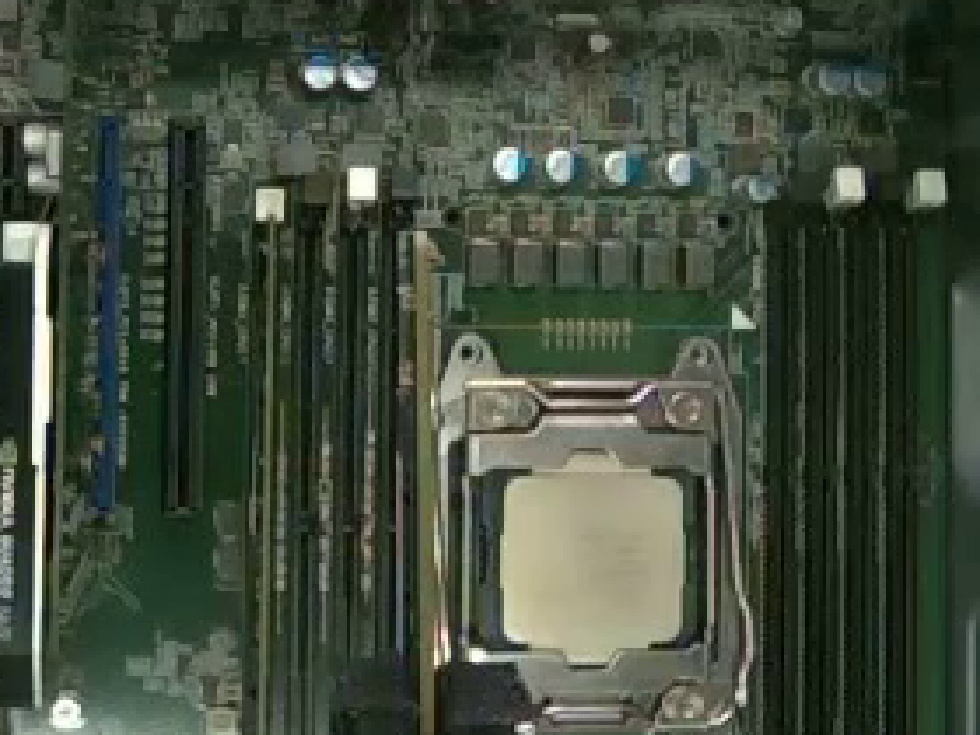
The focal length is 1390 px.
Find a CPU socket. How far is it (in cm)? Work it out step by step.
Location: (586, 558)
Edge pixels: (588, 379), (600, 728)
Apparent size = sqrt((600 - 588)^2 + (728 - 379)^2) = 349 px
Physical size: about 8.2 cm
Distance = focal length * physical size / apparent size = 1390 * 8.2 / 349 = 32.7 cm
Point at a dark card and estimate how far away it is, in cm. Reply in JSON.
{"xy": [19, 453], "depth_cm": 25.2}
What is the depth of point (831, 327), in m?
0.334
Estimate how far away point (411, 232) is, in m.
0.326
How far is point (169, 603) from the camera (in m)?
0.322
